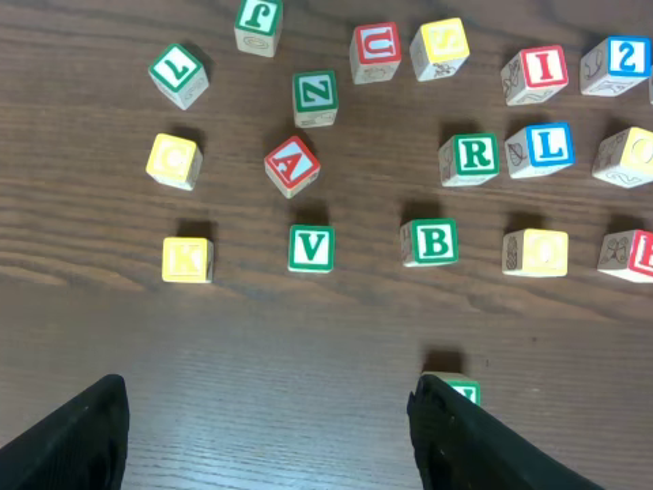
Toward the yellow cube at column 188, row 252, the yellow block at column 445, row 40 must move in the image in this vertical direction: down.
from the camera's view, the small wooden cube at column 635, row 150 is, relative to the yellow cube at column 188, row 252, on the right.
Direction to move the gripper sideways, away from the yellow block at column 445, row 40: left.
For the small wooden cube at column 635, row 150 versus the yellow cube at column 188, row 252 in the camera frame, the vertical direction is up.
